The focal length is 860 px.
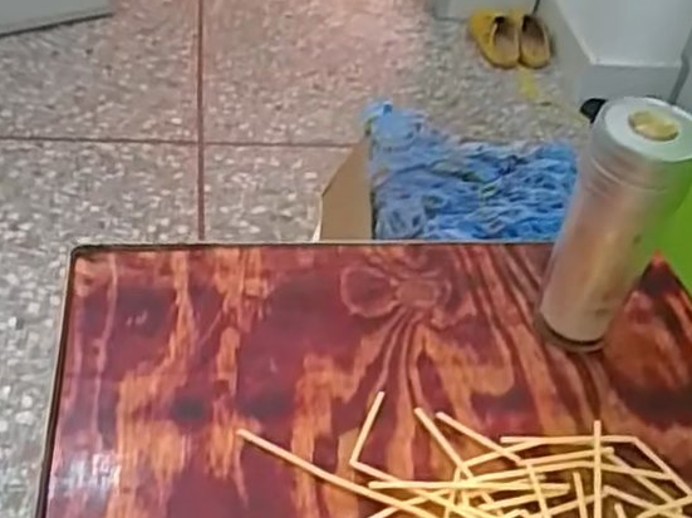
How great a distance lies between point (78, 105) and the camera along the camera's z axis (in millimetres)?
1843

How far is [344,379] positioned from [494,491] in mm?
130

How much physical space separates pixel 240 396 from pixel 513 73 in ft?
5.221

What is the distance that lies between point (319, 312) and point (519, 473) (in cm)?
19.0

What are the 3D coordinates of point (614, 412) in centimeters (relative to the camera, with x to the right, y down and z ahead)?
(19.1, 10.9, 61.1)

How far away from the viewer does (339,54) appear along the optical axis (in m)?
2.084

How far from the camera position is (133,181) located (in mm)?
1692

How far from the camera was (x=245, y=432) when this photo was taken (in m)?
0.568

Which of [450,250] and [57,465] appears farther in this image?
[450,250]

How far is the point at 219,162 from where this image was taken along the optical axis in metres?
1.757

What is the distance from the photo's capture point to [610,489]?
21.87 inches

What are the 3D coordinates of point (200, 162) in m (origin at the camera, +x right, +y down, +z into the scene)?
(-0.297, -0.197, 1.755)

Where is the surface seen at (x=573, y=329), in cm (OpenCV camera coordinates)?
(16.7, 5.2, 63.4)

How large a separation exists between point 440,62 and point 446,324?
1482 mm

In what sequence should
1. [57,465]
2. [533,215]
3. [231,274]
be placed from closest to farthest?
[57,465] → [231,274] → [533,215]

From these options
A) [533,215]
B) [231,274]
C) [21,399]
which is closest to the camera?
[231,274]

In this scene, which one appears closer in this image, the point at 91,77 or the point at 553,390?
the point at 553,390

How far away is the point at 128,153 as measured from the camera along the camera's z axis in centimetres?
174.5

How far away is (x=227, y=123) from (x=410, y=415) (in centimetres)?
133.8

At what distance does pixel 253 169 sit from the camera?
174.6 cm

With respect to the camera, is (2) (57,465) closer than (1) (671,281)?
Yes

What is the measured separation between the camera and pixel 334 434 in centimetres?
57.2

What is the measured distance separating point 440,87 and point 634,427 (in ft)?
4.826
